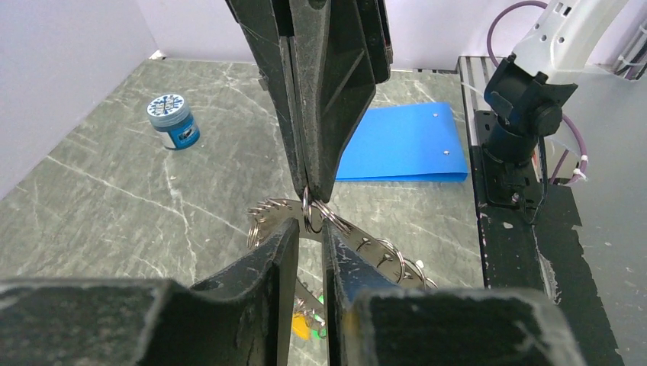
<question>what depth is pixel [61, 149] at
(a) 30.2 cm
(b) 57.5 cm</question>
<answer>(b)</answer>
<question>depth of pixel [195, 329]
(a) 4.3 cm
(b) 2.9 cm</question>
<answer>(a)</answer>
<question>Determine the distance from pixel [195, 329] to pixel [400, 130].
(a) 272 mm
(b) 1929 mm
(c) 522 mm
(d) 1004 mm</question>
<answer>(c)</answer>
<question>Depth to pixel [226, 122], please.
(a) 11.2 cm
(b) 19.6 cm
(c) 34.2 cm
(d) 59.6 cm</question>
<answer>(d)</answer>
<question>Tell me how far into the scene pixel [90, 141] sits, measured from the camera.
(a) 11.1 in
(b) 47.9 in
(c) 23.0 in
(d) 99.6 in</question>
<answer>(c)</answer>
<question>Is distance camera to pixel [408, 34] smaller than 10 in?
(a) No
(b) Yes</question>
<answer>(a)</answer>
